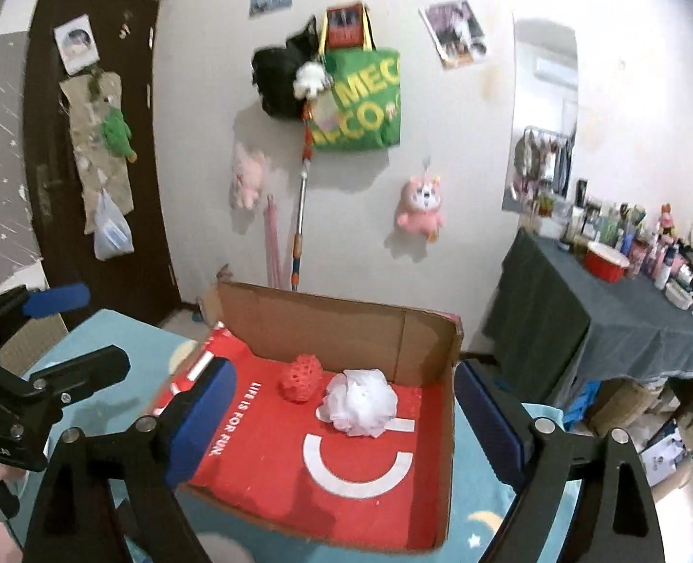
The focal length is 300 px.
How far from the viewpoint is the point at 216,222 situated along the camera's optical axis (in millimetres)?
1439

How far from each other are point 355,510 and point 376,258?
3.686ft

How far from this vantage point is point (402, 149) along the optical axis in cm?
107.4

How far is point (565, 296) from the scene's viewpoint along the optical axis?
0.648 metres

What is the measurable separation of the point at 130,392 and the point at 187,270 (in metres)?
1.441

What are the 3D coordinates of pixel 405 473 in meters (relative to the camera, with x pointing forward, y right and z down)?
(0.302, 0.072, 0.229)

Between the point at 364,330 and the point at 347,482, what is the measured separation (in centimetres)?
20.0

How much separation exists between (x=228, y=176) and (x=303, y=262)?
1.832 ft

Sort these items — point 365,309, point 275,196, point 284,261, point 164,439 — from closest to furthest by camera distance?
point 164,439, point 365,309, point 275,196, point 284,261

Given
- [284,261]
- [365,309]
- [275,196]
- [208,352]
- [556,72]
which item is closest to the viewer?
[365,309]

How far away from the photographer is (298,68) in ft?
2.698

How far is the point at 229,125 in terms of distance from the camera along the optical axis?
1.175m

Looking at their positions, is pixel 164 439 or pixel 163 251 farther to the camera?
pixel 163 251

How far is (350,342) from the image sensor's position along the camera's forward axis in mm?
415

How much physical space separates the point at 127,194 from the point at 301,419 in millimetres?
1458

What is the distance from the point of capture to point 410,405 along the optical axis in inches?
15.65

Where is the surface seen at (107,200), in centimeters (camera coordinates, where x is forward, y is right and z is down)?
(98.8, -106.1, -35.7)

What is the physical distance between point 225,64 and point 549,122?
1406mm

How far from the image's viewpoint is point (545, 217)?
98.0 cm

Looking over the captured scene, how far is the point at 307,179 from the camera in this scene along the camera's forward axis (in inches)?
48.08

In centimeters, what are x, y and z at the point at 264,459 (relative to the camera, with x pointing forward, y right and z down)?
(31.2, -9.9, 21.7)

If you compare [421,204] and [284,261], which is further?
[284,261]
